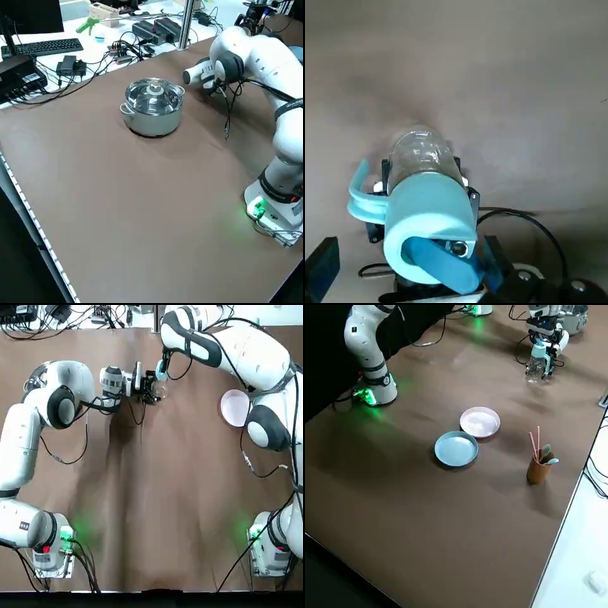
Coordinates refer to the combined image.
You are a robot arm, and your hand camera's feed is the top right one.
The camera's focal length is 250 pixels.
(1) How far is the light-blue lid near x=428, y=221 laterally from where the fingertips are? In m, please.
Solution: 0.010 m to the right.
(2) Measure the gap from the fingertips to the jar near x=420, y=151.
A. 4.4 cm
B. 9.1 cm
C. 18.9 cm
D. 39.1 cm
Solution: B
